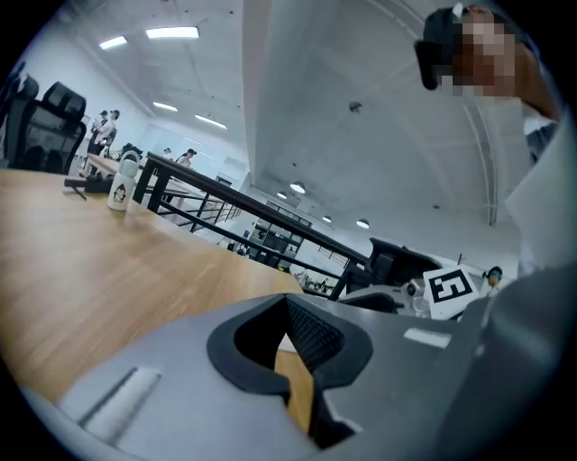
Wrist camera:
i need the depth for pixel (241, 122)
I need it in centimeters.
about 387.9 centimeters
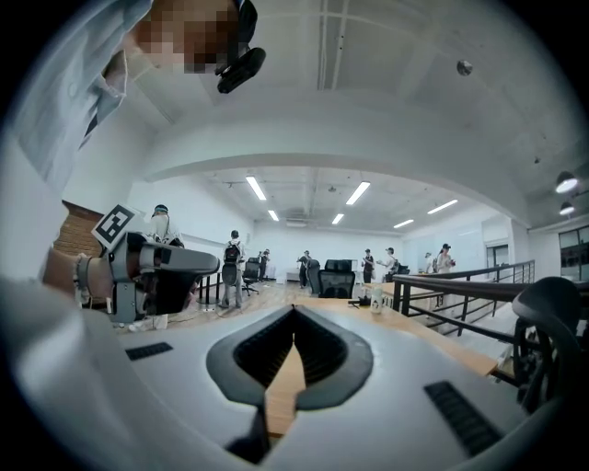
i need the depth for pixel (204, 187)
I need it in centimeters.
about 315.4 centimeters
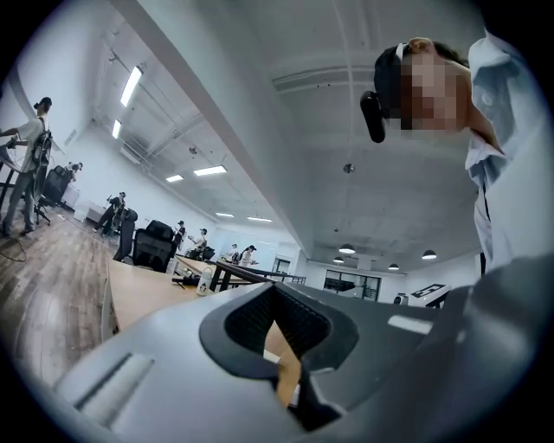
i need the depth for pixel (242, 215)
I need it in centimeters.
about 676.8 centimeters
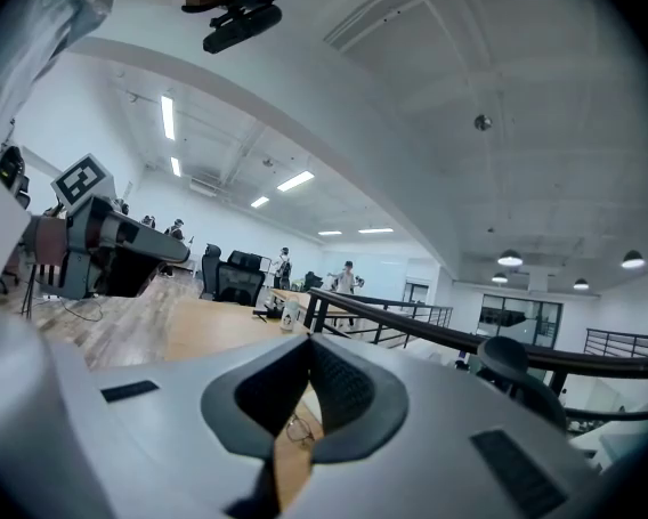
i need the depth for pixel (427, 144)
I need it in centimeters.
about 229.6 centimeters
